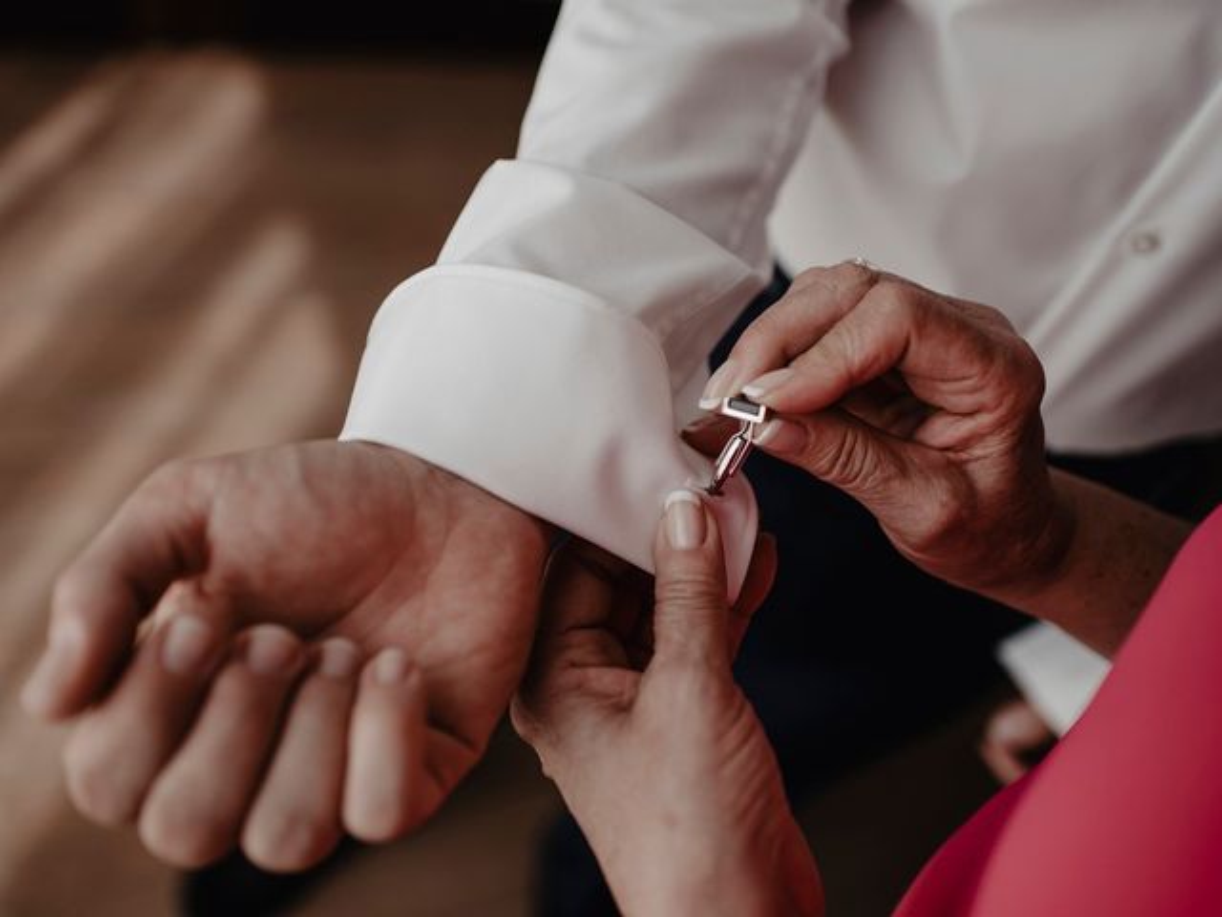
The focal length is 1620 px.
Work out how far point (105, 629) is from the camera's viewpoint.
37.5 cm
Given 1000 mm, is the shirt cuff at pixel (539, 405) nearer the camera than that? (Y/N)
Y
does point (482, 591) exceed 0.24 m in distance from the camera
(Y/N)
Y
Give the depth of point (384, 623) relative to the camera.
42.1 cm
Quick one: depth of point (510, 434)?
44.6 cm
